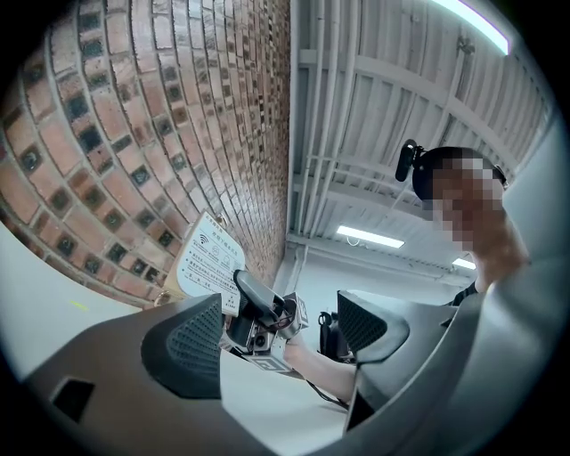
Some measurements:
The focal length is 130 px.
the Wi-Fi symbol near column 203, row 238 or the point at column 248, row 279 farther away = the point at column 248, row 279
camera range to the point at column 313, row 213 = 2.30 m
camera depth of the point at column 361, row 280 = 2.84 m
farther one between the point at column 371, row 266 and the point at column 259, row 230 = the point at column 371, row 266
